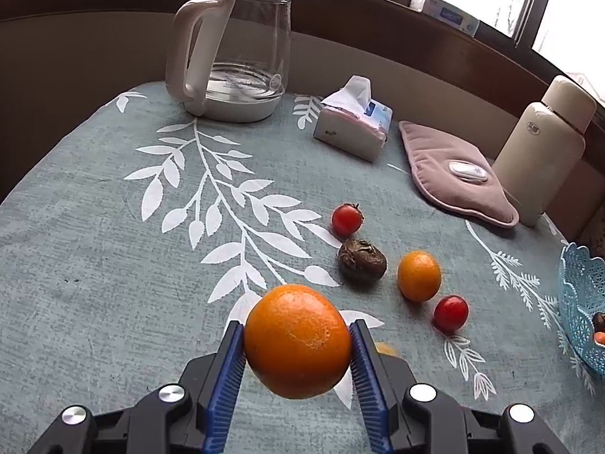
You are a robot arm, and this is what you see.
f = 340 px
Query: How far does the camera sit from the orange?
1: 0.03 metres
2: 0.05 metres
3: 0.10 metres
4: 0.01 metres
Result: 3
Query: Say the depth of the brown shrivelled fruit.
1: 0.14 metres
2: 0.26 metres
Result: 2
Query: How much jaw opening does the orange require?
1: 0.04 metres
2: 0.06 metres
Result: 1
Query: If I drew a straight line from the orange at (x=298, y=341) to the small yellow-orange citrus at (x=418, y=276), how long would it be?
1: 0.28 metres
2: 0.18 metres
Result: 2
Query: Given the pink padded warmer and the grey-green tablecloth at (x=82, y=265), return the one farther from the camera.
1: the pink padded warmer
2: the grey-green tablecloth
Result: 1
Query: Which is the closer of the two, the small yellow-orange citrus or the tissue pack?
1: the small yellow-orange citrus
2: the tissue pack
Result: 1
